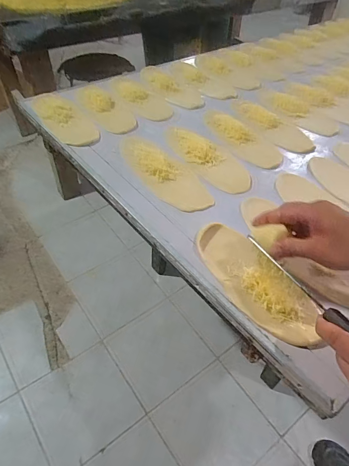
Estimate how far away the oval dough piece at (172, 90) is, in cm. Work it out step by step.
Edges: (142, 70), (201, 107)
Real size ≈ 17.2 cm
Size in the image = sqrt((201 - 142)^2 + (107 - 70)^2) = 70 px
Focal length ≈ 330 px
Distance = focal length * real size / size in the image = 330 * 17.2 / 70 = 81.1 cm
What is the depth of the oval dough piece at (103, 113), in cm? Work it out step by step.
Edges: (81, 88), (130, 132)
Real size ≈ 14.2 cm
Size in the image = sqrt((130 - 81)^2 + (132 - 88)^2) = 66 px
Distance = focal length * real size / size in the image = 330 * 14.2 / 66 = 71.0 cm
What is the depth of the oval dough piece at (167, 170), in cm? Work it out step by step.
Edges: (123, 142), (205, 209)
Real size ≈ 19.0 cm
Size in the image = sqrt((205 - 123)^2 + (209 - 142)^2) = 106 px
Distance = focal length * real size / size in the image = 330 * 19.0 / 106 = 59.2 cm
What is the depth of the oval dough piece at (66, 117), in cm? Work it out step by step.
Edges: (39, 96), (90, 145)
Real size ≈ 14.4 cm
Size in the image = sqrt((90 - 39)^2 + (145 - 96)^2) = 71 px
Distance = focal length * real size / size in the image = 330 * 14.4 / 71 = 66.9 cm
